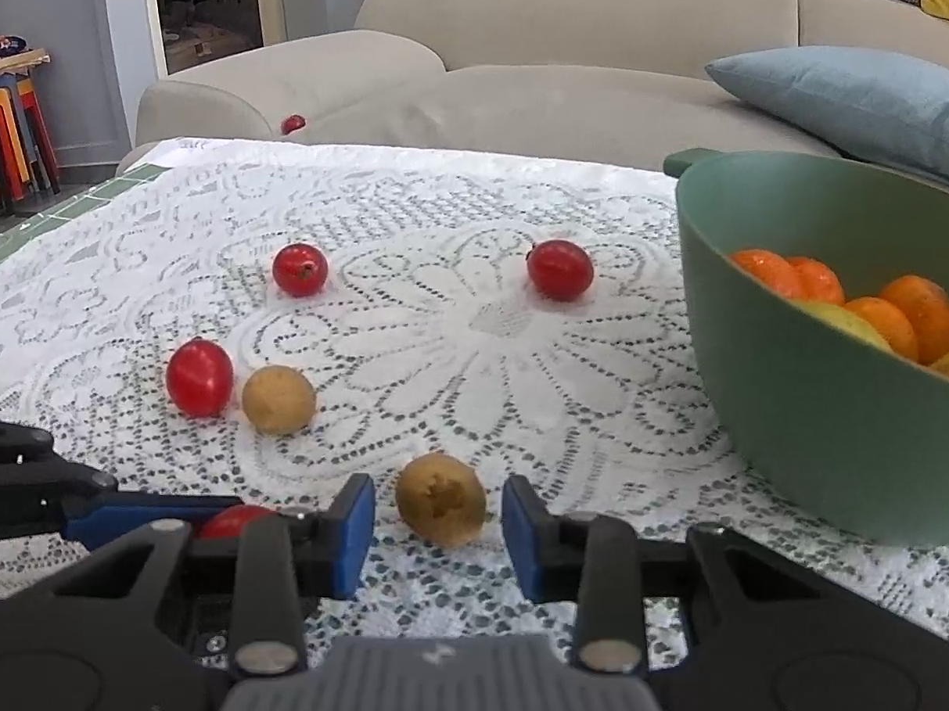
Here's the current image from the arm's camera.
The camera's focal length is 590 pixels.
<question>How wide should I open the fingers to get around the small tan fruit at (440, 498)? (in inches)</question>
<answer>1.1 inches</answer>
<question>Determine whether the small red fruit at (301, 269) is narrower than 0.5 inches.</question>
<answer>no</answer>
<question>Which one is closer up, the green bowl or the small red fruit at (301, 269)?</question>
<answer>the green bowl</answer>
<question>I need the actual distance from the small red fruit at (301, 269) to the small tan fruit at (440, 498), not the on-screen one. (in inches)</question>
<answer>6.8 inches</answer>
